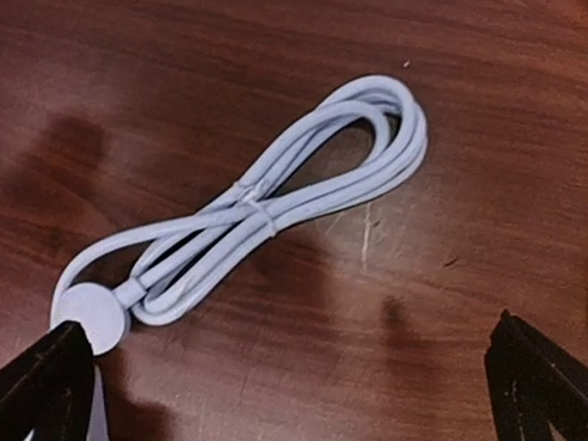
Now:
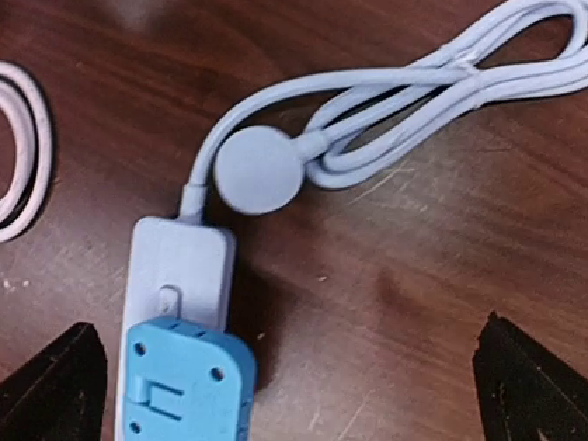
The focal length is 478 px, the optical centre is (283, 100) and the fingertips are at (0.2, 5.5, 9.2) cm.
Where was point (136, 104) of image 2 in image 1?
[7, 263]
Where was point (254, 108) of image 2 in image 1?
[83, 265]
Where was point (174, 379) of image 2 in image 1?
out of view
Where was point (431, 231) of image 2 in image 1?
[265, 345]
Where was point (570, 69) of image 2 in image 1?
[371, 176]
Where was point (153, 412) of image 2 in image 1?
out of view
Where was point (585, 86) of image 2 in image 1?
[393, 187]
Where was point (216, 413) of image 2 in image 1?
out of view
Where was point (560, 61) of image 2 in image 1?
[359, 170]
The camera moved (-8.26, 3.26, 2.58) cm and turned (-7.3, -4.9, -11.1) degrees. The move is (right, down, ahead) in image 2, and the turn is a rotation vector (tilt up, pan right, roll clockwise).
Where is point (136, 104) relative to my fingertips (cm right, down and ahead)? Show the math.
Same point in image 1: (7, 263)
Lens distortion: too large to triangulate
Depth ≈ 24.4 cm
Right of the camera ≈ -7.7 cm
Down from the camera ≈ 0.2 cm
Offset = (right, down, depth) − fingertips = (-7.7, 0.2, 24.4) − (0.2, 5.5, 9.2) = (-7.9, -5.3, 15.2) cm
Would closing now pinch that exact spot? no
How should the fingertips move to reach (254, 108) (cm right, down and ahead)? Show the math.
Same point in image 1: (83, 265)
Lens distortion: too large to triangulate
Depth ≈ 21.0 cm
Right of the camera = (x − centre x) × depth / focal length = (254 − 283) × 21.0 / 478 = -1.3 cm
Down from the camera = (y − centre y) × depth / focal length = (108 − 100) × 21.0 / 478 = 0.4 cm
Offset = (right, down, depth) − fingertips = (-1.3, 0.4, 21.0) − (0.2, 5.5, 9.2) = (-1.5, -5.1, 11.8) cm
Would closing now pinch that exact spot? no
